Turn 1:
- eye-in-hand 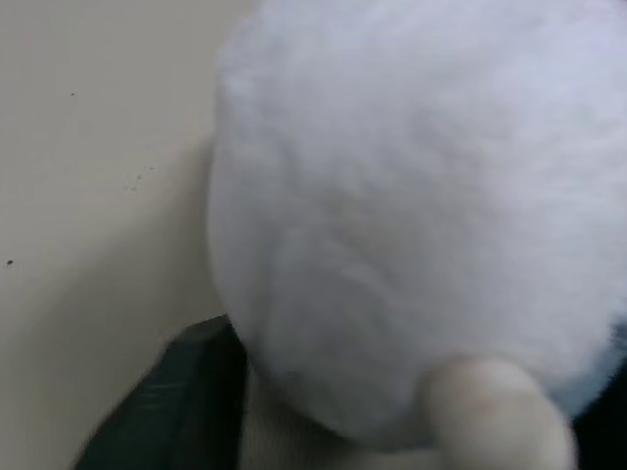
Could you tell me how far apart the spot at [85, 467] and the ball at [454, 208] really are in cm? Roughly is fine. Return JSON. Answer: {"answer_cm": 5}
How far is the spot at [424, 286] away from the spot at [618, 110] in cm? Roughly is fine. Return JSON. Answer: {"answer_cm": 3}
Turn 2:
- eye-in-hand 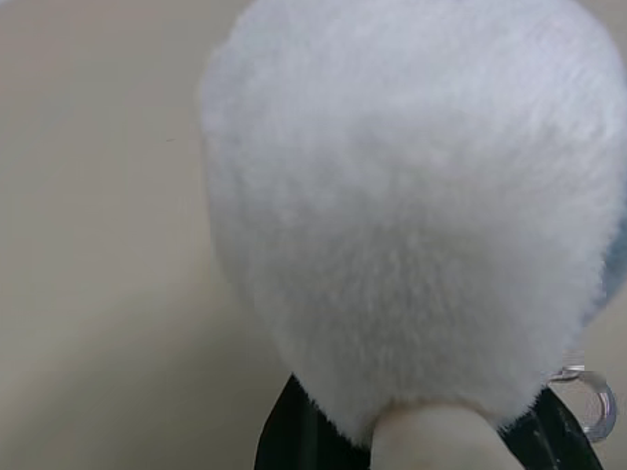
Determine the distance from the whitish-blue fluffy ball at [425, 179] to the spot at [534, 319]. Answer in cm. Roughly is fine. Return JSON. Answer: {"answer_cm": 2}
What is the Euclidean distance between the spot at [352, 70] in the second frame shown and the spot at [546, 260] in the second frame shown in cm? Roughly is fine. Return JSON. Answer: {"answer_cm": 3}
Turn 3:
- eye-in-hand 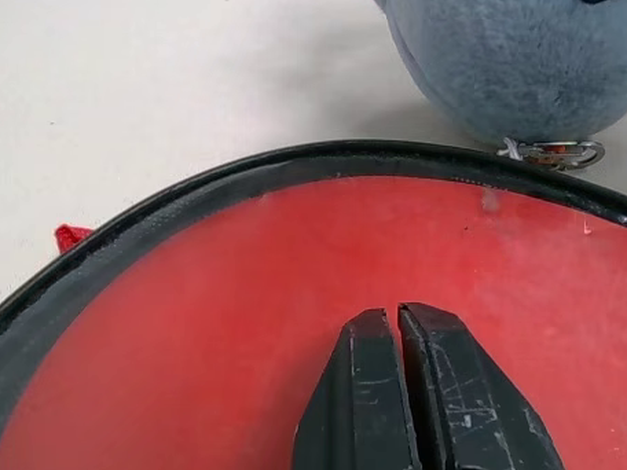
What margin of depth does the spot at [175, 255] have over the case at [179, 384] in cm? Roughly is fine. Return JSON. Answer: {"answer_cm": 2}
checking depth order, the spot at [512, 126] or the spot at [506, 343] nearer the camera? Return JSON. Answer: {"answer": "spot at [506, 343]"}
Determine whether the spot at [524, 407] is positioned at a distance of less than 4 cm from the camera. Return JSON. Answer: {"answer": false}
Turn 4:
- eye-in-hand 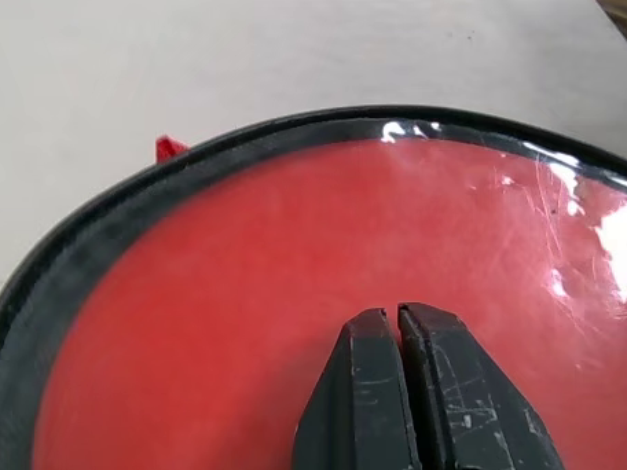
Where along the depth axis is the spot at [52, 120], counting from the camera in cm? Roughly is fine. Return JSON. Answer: {"answer_cm": 18}
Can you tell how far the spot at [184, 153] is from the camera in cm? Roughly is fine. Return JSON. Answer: {"answer_cm": 14}
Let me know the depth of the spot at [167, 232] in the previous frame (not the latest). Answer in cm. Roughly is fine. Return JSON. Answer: {"answer_cm": 14}
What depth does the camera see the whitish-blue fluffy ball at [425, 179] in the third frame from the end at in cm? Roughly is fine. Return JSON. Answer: {"answer_cm": 6}
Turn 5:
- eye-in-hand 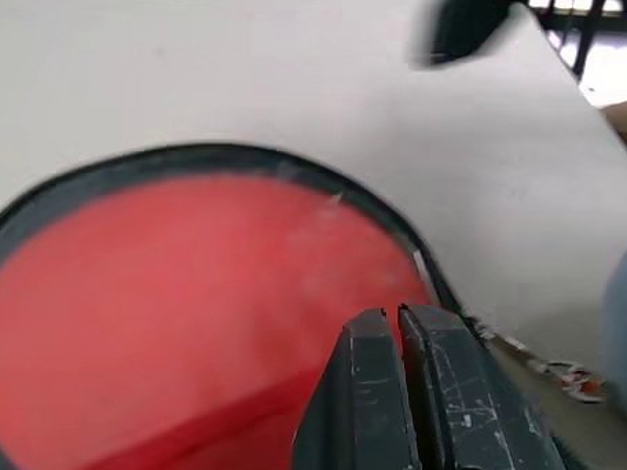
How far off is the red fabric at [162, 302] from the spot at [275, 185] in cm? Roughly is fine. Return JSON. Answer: {"answer_cm": 8}
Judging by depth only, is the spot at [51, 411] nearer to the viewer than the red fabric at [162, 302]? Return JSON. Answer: {"answer": true}
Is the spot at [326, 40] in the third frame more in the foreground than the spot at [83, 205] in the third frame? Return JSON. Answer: {"answer": false}
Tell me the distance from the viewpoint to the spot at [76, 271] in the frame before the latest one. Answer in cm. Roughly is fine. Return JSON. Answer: {"answer_cm": 12}
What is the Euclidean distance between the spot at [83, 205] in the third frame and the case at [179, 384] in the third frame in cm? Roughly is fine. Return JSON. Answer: {"answer_cm": 10}
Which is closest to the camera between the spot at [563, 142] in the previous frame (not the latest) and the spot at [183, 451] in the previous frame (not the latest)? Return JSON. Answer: {"answer": "spot at [183, 451] in the previous frame (not the latest)"}
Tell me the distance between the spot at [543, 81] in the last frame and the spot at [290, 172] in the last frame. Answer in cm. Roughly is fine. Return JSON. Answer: {"answer_cm": 25}
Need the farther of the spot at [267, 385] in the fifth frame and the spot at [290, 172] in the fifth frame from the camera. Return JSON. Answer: {"answer": "spot at [290, 172] in the fifth frame"}
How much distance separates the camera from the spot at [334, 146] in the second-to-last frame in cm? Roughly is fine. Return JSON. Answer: {"answer_cm": 16}
